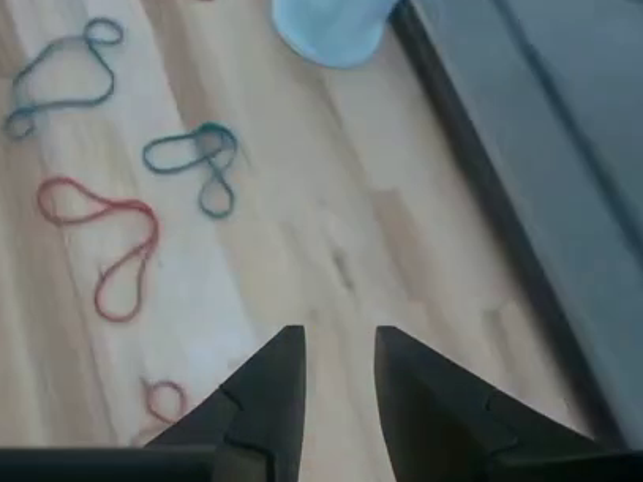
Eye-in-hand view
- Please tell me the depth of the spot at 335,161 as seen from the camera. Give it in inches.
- 16.3 inches.
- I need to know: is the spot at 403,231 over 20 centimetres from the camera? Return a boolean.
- True
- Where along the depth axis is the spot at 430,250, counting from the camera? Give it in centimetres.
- 41.2 centimetres.
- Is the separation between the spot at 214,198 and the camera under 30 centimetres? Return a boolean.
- False
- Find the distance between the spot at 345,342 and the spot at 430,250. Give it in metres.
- 0.109 metres.
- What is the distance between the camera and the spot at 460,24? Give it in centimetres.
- 197.1 centimetres.
